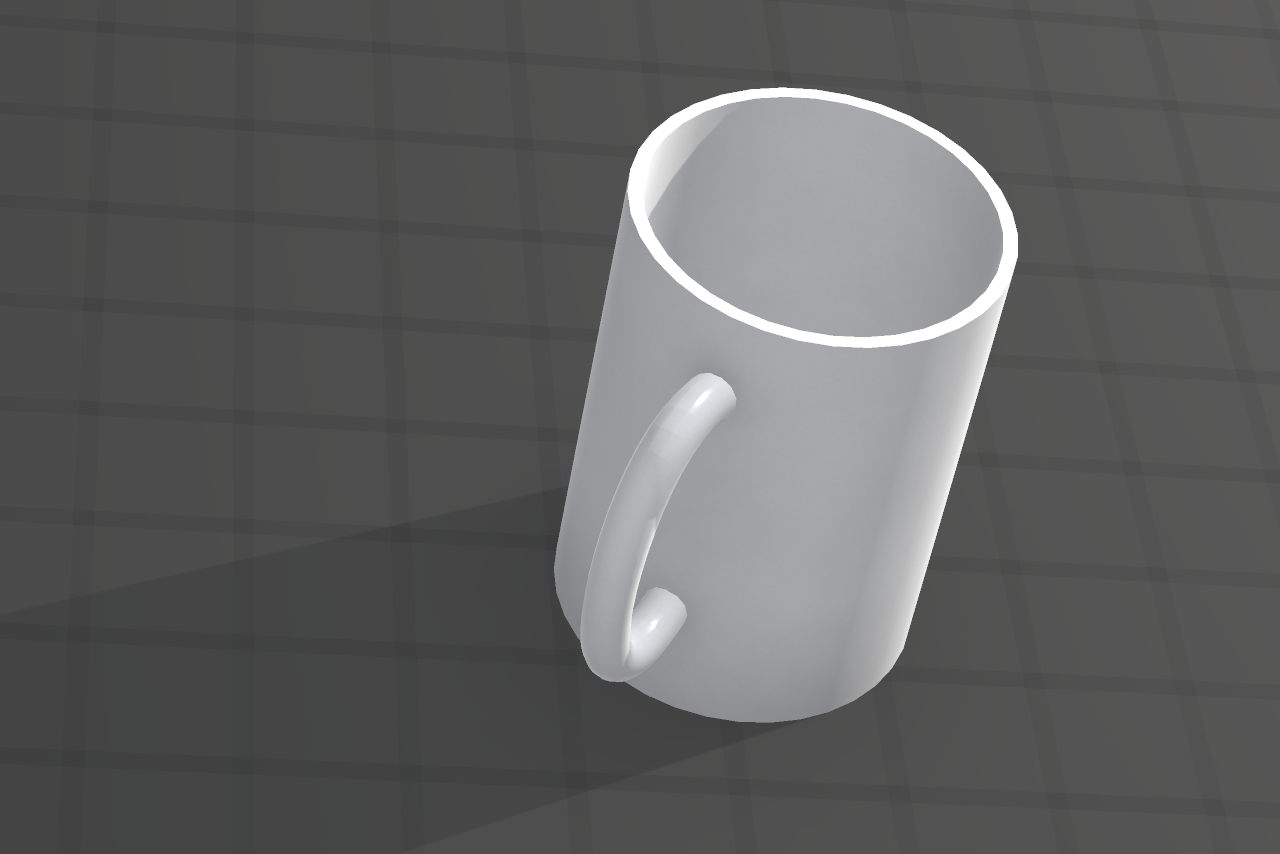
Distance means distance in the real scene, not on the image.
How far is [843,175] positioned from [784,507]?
0.258ft

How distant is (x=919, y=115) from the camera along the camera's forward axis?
3.081ft

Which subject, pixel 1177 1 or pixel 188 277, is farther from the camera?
pixel 1177 1

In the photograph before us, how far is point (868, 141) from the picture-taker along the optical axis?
2.517 feet

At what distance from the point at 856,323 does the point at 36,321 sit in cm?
18.5

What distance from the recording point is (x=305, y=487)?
811 millimetres

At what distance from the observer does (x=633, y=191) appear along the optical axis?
2.401ft

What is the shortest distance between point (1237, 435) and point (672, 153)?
185 mm

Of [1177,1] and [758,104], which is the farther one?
[1177,1]

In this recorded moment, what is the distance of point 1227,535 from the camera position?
844mm

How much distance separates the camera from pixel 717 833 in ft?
2.484

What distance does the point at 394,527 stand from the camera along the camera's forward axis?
806mm

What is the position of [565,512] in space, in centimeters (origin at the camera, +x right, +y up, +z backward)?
(-1.6, -1.8, -79.2)

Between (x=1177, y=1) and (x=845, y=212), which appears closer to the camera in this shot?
(x=845, y=212)

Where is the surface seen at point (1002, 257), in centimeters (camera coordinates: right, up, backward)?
(7.1, 3.3, -73.4)

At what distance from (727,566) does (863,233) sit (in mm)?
81

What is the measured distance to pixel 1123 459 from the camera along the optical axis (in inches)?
33.76
